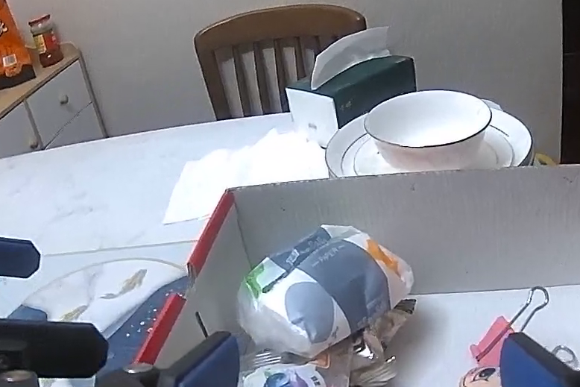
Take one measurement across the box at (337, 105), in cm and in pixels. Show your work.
Real size ~ 16.2 cm
Edges: (293, 119), (415, 82)
Size in pixels = sqrt((415 - 293)**2 + (119 - 82)**2) = 127 px
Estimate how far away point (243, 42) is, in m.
1.319
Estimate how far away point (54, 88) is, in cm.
121.7
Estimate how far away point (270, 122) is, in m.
0.754
